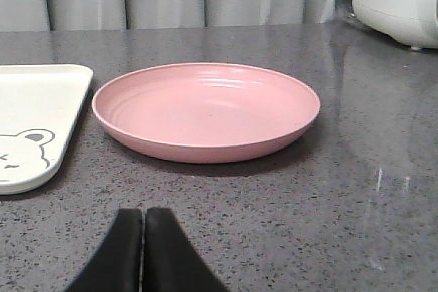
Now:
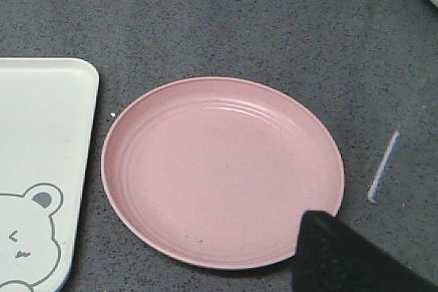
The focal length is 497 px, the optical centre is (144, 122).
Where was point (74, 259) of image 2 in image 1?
[62, 167]
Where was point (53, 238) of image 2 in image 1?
[43, 156]
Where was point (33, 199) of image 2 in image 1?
[25, 137]
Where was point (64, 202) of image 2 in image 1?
[56, 138]
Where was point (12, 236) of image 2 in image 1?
[2, 156]
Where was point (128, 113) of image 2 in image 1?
[119, 82]
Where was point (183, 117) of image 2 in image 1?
[170, 91]
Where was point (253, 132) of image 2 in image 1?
[234, 98]
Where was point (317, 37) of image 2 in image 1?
[288, 59]
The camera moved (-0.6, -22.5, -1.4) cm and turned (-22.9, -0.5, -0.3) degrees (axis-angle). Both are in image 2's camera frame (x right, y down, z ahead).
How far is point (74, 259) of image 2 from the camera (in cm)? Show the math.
In image 1: (62, 167)
Lens distortion: small
With the camera's turn undone = (62, 167) rotated by (22.9, 0.5, 0.3) degrees = (63, -37)
Parallax in y = -37 − 259 = -296 px
Pixels from centre = -37 − 122 = -159 px
Depth = (focal length × move down − pixels from centre × move ahead) ÷ parallax = (497 × (-22.5) − (-159) × (-1.4)) ÷ (-296) = (-11182.5 − 222.6) ÷ (-296) = -11405.1 ÷ (-296) = 38.5 cm
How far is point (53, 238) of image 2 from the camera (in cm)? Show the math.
In image 1: (43, 156)
Lens distortion: small
With the camera's turn undone = (43, 156) rotated by (22.9, 0.5, 0.3) degrees = (42, -49)
Parallax in y = -49 − 238 = -287 px
Pixels from centre = -49 − 122 = -171 px
Depth = (focal length × move down − pixels from centre × move ahead) ÷ parallax = (497 × (-22.5) − (-171) × (-1.4)) ÷ (-287) = (-11182.5 − 239.4) ÷ (-287) = -11421.9 ÷ (-287) = 39.8 cm
